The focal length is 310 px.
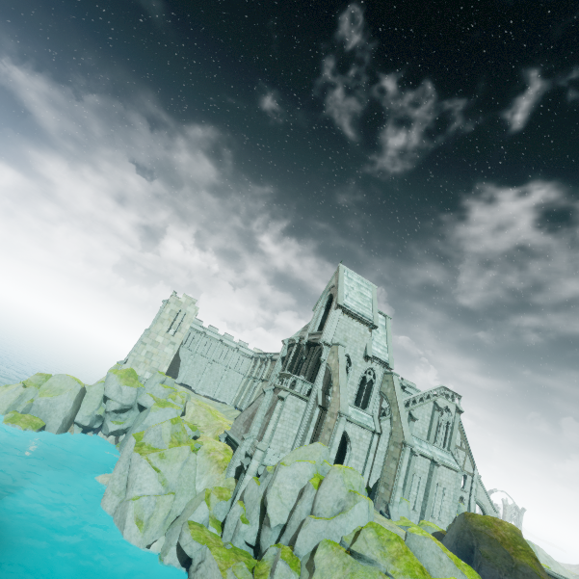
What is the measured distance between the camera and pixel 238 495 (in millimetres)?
24627

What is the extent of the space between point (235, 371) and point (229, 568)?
148ft

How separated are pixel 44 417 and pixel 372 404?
3576 centimetres

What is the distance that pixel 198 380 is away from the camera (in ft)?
193

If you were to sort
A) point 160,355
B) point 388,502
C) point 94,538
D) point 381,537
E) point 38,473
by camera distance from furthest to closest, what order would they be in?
point 160,355 → point 38,473 → point 388,502 → point 94,538 → point 381,537

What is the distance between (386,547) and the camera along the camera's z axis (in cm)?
1484

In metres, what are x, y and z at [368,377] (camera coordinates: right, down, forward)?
(8.11, 9.30, 32.08)

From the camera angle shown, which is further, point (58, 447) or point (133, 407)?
point (133, 407)

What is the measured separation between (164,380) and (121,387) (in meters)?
5.34

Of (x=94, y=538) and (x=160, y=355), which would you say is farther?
(x=160, y=355)

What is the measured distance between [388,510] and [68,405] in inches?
1371

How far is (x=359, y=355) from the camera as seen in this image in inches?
1263

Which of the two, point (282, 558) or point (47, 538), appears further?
point (47, 538)

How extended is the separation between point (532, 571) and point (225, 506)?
758 inches

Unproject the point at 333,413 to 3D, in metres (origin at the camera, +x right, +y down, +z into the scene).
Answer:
(3.56, 10.25, 25.14)

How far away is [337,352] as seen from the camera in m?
29.2

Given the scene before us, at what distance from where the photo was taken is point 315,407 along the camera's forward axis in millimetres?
28056

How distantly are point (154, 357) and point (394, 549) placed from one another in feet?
127

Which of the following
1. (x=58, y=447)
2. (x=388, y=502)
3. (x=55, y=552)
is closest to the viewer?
(x=55, y=552)

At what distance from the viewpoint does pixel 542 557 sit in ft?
186

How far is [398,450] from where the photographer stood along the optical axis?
26.7m

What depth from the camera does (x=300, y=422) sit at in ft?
93.3

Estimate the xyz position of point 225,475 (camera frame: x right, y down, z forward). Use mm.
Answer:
(-5633, 16669, 27373)
